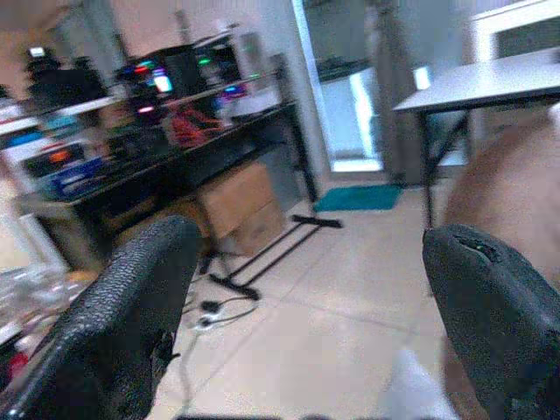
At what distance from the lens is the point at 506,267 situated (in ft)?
0.23

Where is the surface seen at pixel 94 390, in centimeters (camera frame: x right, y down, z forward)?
(-3.3, 3.1, 6.1)

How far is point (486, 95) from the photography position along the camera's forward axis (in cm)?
89.8

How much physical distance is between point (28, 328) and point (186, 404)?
60.2 centimetres

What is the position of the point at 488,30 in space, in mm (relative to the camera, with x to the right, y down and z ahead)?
(762, -674, 1331)

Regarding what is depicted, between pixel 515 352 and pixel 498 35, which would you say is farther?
pixel 498 35

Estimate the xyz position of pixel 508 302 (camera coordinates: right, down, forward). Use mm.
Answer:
(42, 17, 67)

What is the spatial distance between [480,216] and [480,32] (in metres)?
1.05

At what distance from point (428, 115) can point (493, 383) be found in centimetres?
105.8

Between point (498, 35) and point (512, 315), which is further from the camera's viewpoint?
point (498, 35)

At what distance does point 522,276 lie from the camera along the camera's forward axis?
6.9cm

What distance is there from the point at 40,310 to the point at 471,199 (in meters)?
1.33

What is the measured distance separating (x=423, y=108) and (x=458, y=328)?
101.2 cm

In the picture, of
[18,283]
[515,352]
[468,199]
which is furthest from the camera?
[18,283]

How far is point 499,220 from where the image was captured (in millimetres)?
646

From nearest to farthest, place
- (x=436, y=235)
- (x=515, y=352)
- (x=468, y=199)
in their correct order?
(x=515, y=352), (x=436, y=235), (x=468, y=199)

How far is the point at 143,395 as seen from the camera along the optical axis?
6.9cm

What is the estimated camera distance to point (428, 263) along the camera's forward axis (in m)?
0.10

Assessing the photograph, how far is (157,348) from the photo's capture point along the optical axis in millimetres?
70

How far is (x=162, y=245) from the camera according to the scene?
7.6cm

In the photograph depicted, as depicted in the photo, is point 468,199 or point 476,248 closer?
point 476,248

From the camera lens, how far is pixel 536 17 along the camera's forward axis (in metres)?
1.24
